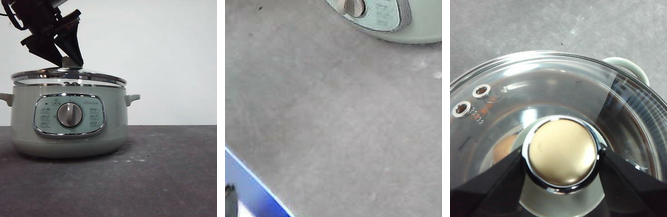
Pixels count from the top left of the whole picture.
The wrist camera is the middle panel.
Query: At what distance from the camera does the spot at (421, 48) appear (inches)? Round it. Just the number.
Result: 20
Query: How far away does the spot at (287, 57) sit from the point where this was shot (inches)? Round it. Just the number.
Result: 21
Query: Can you tell how far the spot at (362, 98) is from the camera (inches)? Round it. Just the number.
Result: 20
Query: Estimate how far from the lens the spot at (318, 90) is. Use inches. Round it. Just the number.
Result: 20
Query: I want to know how far the spot at (348, 95) is from the camera. Use inches. Round it. Just the number.
Result: 20
